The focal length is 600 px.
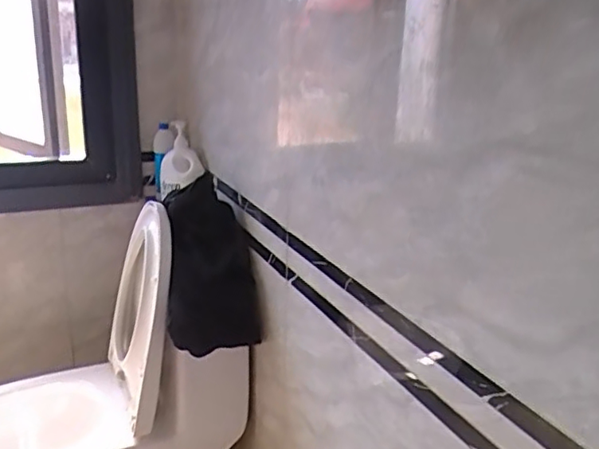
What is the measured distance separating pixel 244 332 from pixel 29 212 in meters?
0.755

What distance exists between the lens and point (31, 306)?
5.552 ft

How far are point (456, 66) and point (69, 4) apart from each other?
1.278 meters

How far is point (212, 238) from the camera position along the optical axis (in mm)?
1309

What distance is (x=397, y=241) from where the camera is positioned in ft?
2.497

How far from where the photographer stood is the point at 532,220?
1.794 ft

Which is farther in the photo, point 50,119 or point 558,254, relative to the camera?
point 50,119

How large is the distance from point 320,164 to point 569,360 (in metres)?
0.494

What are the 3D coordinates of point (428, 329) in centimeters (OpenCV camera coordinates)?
(15.6, 12.6, 72.4)

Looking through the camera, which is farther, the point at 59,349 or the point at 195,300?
the point at 59,349

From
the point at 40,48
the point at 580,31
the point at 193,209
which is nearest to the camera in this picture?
the point at 580,31

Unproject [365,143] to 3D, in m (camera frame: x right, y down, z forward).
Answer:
(0.088, -0.109, 0.806)

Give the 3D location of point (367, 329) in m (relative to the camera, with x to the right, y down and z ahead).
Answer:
(0.099, 0.152, 0.869)

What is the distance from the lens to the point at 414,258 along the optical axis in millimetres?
734

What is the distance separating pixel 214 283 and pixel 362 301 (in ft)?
1.613

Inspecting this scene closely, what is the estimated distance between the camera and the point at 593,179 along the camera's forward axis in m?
0.482

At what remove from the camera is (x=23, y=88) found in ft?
5.767

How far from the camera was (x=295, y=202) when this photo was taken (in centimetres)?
103.7

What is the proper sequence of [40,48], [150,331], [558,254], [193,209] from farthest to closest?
[40,48] > [193,209] > [150,331] > [558,254]

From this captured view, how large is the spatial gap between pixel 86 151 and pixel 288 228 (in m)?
0.867

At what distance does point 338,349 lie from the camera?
956 millimetres

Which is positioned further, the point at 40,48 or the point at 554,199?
the point at 40,48

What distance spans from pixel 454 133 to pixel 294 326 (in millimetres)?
596
